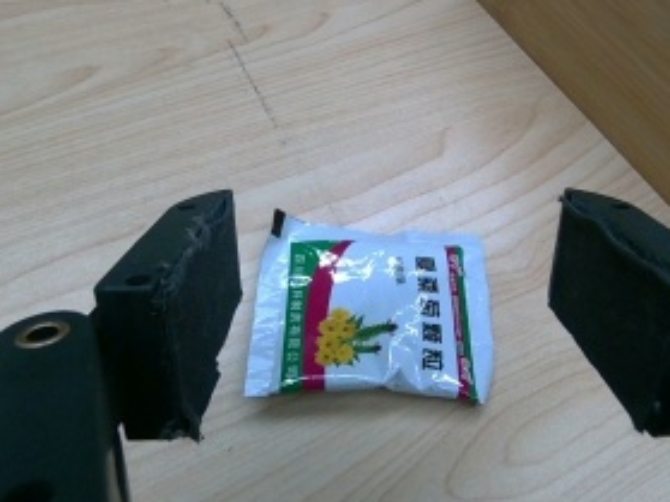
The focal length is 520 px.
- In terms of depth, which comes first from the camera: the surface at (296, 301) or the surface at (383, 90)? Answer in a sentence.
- The nearer one is the surface at (296, 301).
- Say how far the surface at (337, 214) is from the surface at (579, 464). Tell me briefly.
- Roughly 12.0 cm.
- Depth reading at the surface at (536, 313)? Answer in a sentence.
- The surface at (536, 313) sits about 18.7 cm away.
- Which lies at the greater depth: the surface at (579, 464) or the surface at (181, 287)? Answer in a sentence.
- The surface at (579, 464) is deeper.
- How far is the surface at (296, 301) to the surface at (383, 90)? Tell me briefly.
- Best guess: 11.9 cm.
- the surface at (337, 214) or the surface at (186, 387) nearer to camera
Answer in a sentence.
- The surface at (186, 387) is closer to the camera.
